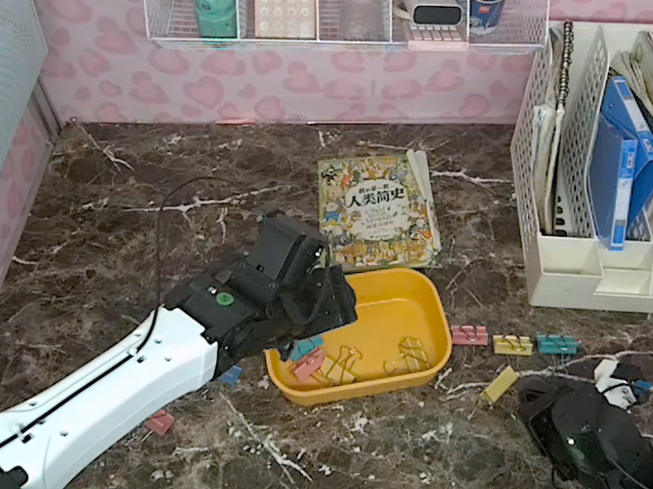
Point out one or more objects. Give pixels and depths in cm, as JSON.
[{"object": "white plastic file organizer", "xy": [640, 146], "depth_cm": 87.9}, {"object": "blue file folder", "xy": [627, 160], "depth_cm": 88.2}, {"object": "papers in file organizer", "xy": [651, 73], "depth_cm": 93.9}]
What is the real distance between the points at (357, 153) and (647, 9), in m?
0.532
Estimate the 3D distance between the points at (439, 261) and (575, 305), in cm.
20.6
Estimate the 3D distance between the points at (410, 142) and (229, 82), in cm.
34.2
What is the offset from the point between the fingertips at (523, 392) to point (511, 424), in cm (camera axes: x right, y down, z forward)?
-0.9, 5.0, 2.4
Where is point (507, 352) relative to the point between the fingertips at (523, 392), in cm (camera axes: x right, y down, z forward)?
-0.2, -3.2, 7.5
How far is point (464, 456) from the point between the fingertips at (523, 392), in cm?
11.0
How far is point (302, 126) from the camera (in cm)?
124.7
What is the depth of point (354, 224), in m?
1.088
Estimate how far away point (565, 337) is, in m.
0.957
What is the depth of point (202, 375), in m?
0.554
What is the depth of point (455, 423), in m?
0.884
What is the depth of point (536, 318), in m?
0.982
